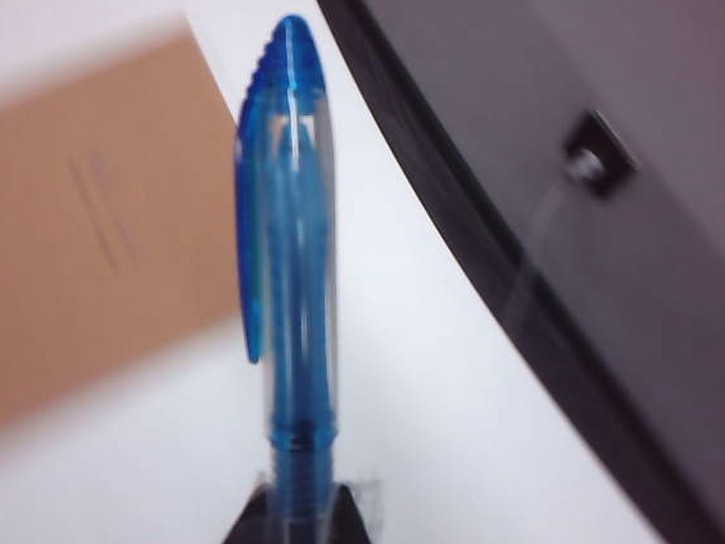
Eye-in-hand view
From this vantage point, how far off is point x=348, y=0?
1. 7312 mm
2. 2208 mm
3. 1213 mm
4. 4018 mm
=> 3
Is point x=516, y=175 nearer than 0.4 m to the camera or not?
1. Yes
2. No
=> 2
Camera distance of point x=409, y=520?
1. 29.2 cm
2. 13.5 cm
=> 1
